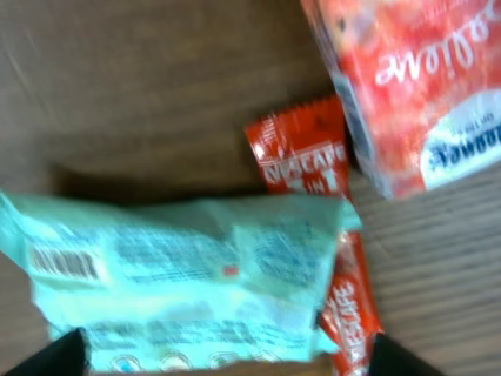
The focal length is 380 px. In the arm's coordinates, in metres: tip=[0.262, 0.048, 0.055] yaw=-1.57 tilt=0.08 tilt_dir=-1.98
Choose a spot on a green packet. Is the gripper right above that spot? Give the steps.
Green packet: pixel (187, 281)
Where the gripper would land: (218, 261)
Error right in the image ≈ -0.011 m
Error up in the image ≈ -0.008 m
Image right, in the arm's axes = (cos(yaw), sin(yaw)) = (cos(-1.57), sin(-1.57)) = (0.001, -1.000)
Image up, in the arm's axes = (-sin(yaw), cos(yaw)) = (1.000, 0.001)
Move = error right × image right + error up × image up = -0.011 × (0.001, -1.000) + (-0.008) × (1.000, 0.001) = (-0.008, 0.011) m
Goal = tip + move = (0.262, 0.048) + (-0.008, 0.011) = (0.254, 0.059) m
Length of the move = √((-0.008)² + 0.011²) = 0.014 m
Lined up (within 0.02 m)? 0.014 < 0.02, so yes
